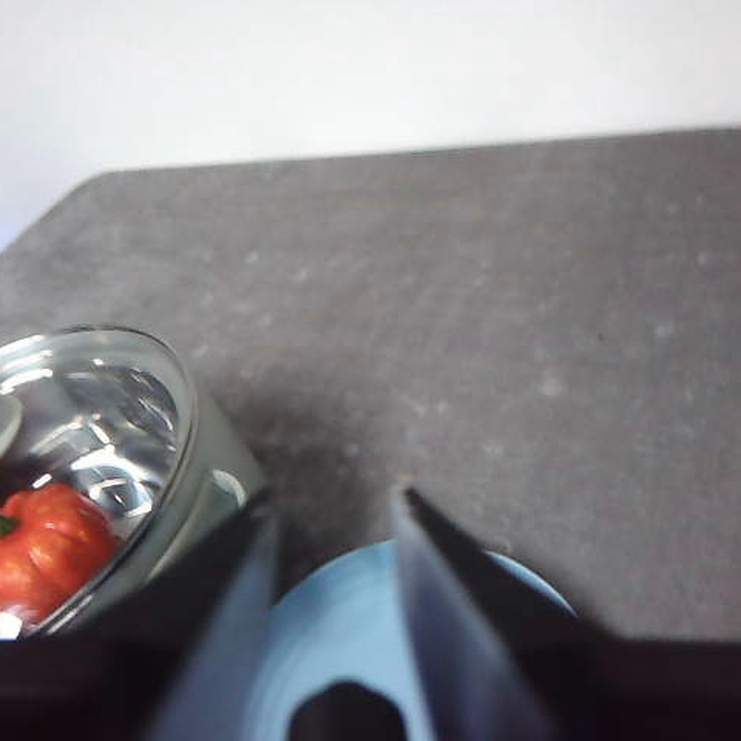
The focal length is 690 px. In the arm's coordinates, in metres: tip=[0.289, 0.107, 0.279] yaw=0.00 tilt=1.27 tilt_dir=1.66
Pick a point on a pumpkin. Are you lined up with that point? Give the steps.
Pumpkin: pixel (39, 547)
Where the gripper would land if it went straight down: below the image
Gap right in the image: about -0.209 m
Gap up in the image: about 0.145 m
Image right, in the arm's axes = (cos(yaw), sin(yaw)) = (cos(0.00), sin(0.00)) = (1.000, 0.000)
Image up, in the arm's axes = (-sin(yaw), cos(yaw)) = (0.000, 1.000)
Move = gap right * image right + gap up * image up = -0.209 * (1.000, 0.000) + 0.145 * (0.000, 1.000) = (-0.209, 0.145) m
Goal = tip + move = (0.289, 0.107) + (-0.209, 0.145) = (0.080, 0.252) m
Length of the move = sqrt((-0.209)^2 + 0.145^2) = 0.254 m
Lined up (within 0.02 m)? 0.254 >= 0.02, so no
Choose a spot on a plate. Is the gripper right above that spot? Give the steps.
Plate: pixel (332, 625)
Where the gripper would land if it went straight down: below the image
Gap right in the image: about -0.068 m
Gap up in the image: about 0.131 m
Image right, in the arm's axes = (cos(yaw), sin(yaw)) = (cos(0.00), sin(0.00)) = (1.000, 0.000)
Image up, in the arm's axes = (-sin(yaw), cos(yaw)) = (0.000, 1.000)
Move = gap right * image right + gap up * image up = -0.068 * (1.000, 0.000) + 0.131 * (0.000, 1.000) = (-0.068, 0.131) m
Goal = tip + move = (0.289, 0.107) + (-0.068, 0.131) = (0.221, 0.238) m
Length of the move = sqrt((-0.068)^2 + 0.131^2) = 0.148 m
Lined up (within 0.02 m)? 0.148 >= 0.02, so no
